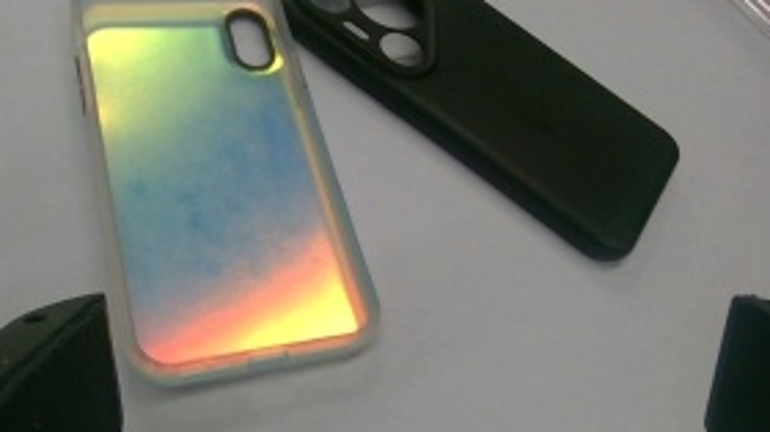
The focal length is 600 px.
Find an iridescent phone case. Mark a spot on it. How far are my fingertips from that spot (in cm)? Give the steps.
Where the fingertips would meet: at (402, 316), depth ≈ 11.2 cm
Iridescent phone case: at (240, 293), depth ≈ 18.3 cm
Forward = object depth − fingertip depth = 18.3 − 11.2 = 7.1 cm
Right of the fingertips ≈ -4.3 cm
Down from the fingertips ≈ -0.6 cm
Distance = √(forward² + right² + down²) = √(7.1² + (-4.3)² + (-0.6)²) = 8.3 cm
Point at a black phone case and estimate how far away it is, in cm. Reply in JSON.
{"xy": [565, 147], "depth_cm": 23.1}
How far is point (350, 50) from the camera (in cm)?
22.4
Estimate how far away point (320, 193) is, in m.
0.205
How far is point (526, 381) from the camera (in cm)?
19.5
